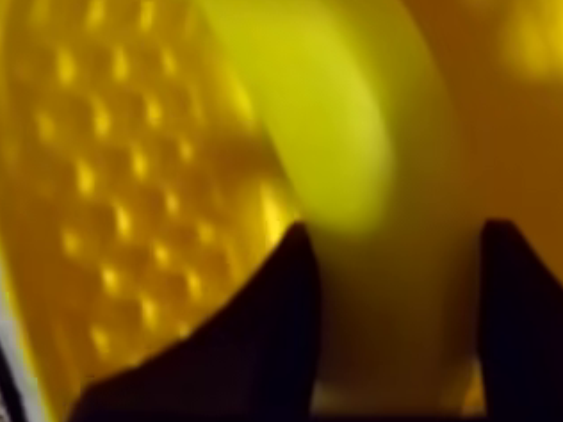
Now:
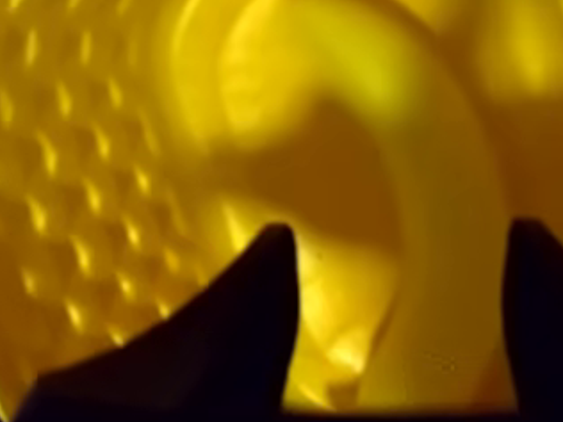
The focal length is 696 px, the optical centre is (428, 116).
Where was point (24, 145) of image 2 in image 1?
[78, 107]
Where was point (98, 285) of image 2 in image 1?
[134, 251]
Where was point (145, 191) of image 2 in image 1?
[187, 160]
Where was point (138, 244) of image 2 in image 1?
[175, 213]
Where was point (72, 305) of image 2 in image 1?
[107, 268]
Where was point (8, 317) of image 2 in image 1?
[47, 277]
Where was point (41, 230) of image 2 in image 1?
[86, 193]
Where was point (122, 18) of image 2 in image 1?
out of view
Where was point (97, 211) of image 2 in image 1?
[140, 177]
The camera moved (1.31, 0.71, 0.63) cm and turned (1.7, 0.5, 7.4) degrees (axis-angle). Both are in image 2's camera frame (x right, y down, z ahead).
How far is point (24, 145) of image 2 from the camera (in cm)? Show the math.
Same point in image 1: (78, 107)
Lens distortion: too large to triangulate
Depth ~ 16.1 cm
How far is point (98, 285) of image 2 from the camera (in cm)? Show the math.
Same point in image 1: (134, 251)
Lens distortion: too large to triangulate
Depth ~ 17.6 cm
